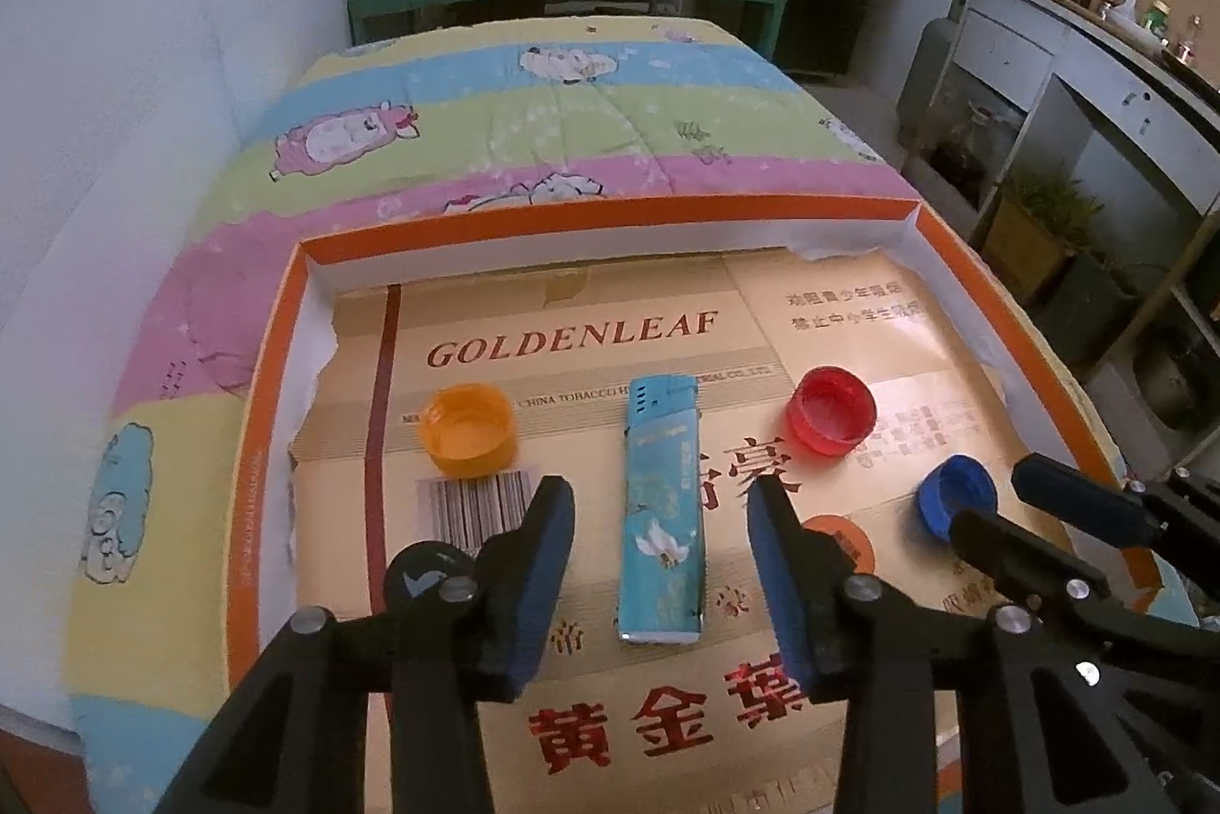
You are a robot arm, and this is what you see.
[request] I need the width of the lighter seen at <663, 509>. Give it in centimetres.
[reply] 2.1
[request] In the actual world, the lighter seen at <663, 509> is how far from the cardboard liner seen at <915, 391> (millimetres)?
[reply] 122
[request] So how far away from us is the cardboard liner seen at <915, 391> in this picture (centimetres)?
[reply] 19.6
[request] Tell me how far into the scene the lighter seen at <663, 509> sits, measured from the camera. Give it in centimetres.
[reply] 13.9
